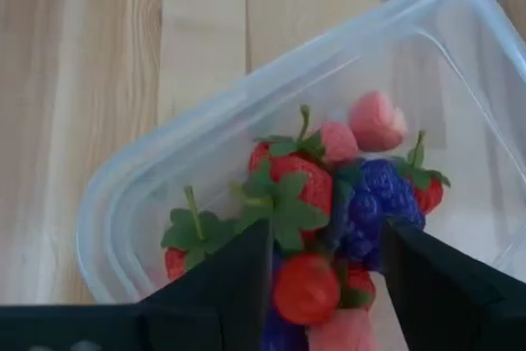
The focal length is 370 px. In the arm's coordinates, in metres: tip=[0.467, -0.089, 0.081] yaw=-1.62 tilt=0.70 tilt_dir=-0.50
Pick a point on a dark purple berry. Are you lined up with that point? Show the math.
Dark purple berry: at (375, 207)
Spot straight below the gripper: (295, 240)
Error right in the picture: about 0.037 m
Error up in the picture: about 0.015 m
Picture right, in the arm's axes = (cos(yaw), sin(yaw)) = (cos(-1.62), sin(-1.62)) = (-0.049, -0.999)
Picture up, in the arm's axes = (-sin(yaw), cos(yaw)) = (0.999, -0.049)
Move = error right * picture right + error up * picture up = 0.037 * (-0.049, -0.999) + 0.015 * (0.999, -0.049) = (0.013, -0.038) m
Target = tip + move = (0.467, -0.089) + (0.013, -0.038) = (0.480, -0.127) m
Length of the move = sqrt(0.013^2 + (-0.038)^2) = 0.040 m
Lined up (within 0.02 m)? 0.040 >= 0.02, so no
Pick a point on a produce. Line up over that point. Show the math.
Produce: at (314, 193)
Spot straight below the gripper: (295, 240)
Error right in the picture: about 0.008 m
Error up in the picture: about 0.017 m
Picture right, in the arm's axes = (cos(yaw), sin(yaw)) = (cos(-1.62), sin(-1.62)) = (-0.049, -0.999)
Picture up, in the arm's axes = (-sin(yaw), cos(yaw)) = (0.999, -0.049)
Move = error right * picture right + error up * picture up = 0.008 * (-0.049, -0.999) + 0.017 * (0.999, -0.049) = (0.017, -0.009) m
Target = tip + move = (0.467, -0.089) + (0.017, -0.009) = (0.484, -0.098) m
Length of the move = sqrt(0.017^2 + (-0.009)^2) = 0.019 m
Lined up before the move (within 0.02 m)? 0.019 < 0.02, so yes
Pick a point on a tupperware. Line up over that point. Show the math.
Tupperware: at (513, 132)
Spot straight below the gripper: (295, 240)
Error right in the picture: about 0.183 m
Error up in the picture: about 0.083 m
Picture right, in the arm's axes = (cos(yaw), sin(yaw)) = (cos(-1.62), sin(-1.62)) = (-0.049, -0.999)
Picture up, in the arm's axes = (-sin(yaw), cos(yaw)) = (0.999, -0.049)
Move = error right * picture right + error up * picture up = 0.183 * (-0.049, -0.999) + 0.083 * (0.999, -0.049) = (0.074, -0.187) m
Target = tip + move = (0.467, -0.089) + (0.074, -0.187) = (0.541, -0.276) m
Length of the move = sqrt(0.074^2 + (-0.187)^2) = 0.201 m
Lined up before the move (within 0.02 m)? 0.201 >= 0.02, so no
